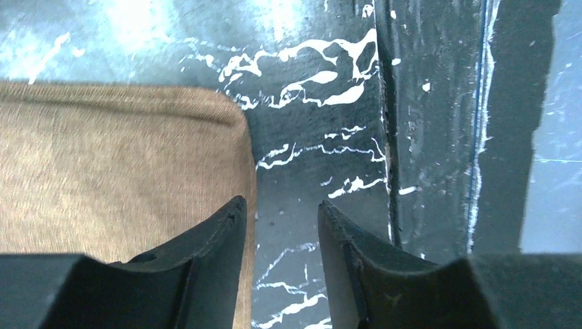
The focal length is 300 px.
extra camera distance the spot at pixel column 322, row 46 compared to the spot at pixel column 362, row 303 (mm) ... 104
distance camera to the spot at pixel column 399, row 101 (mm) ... 194
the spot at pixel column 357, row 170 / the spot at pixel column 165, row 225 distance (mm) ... 132
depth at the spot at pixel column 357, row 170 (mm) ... 205
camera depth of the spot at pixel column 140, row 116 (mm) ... 158
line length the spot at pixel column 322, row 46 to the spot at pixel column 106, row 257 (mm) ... 184
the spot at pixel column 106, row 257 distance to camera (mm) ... 184
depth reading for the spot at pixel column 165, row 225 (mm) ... 186
